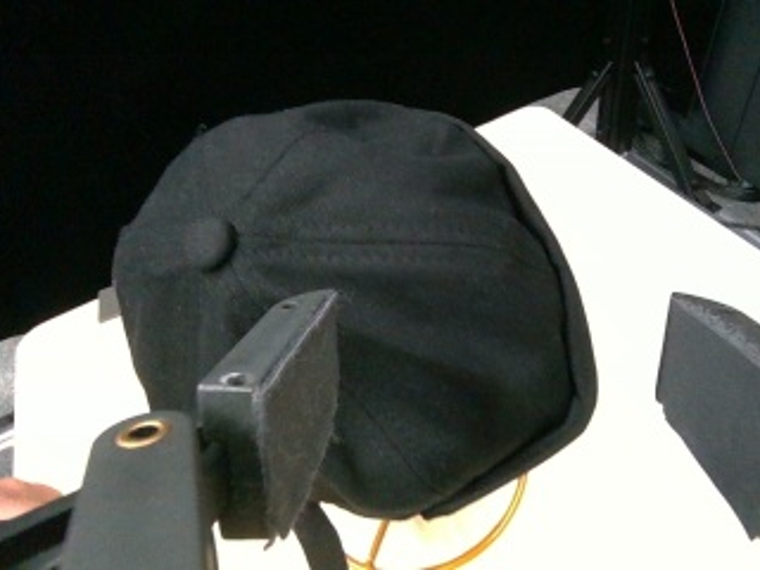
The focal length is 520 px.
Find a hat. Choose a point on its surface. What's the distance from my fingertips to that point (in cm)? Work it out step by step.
Where the fingertips would meet: pixel (488, 314), depth ≈ 11.2 cm
Hat: pixel (355, 198), depth ≈ 15.6 cm
Forward = object depth - fingertip depth = 15.6 - 11.2 = 4.4 cm
Right of the fingertips ≈ -3.7 cm
Down from the fingertips ≈ -3.3 cm
Distance = sqrt(forward^2 + right^2 + down^2) = sqrt(4.4^2 + (-3.7)^2 + (-3.3)^2) = 6.6 cm
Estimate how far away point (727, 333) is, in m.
0.081
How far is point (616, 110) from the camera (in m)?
1.442
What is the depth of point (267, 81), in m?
1.057
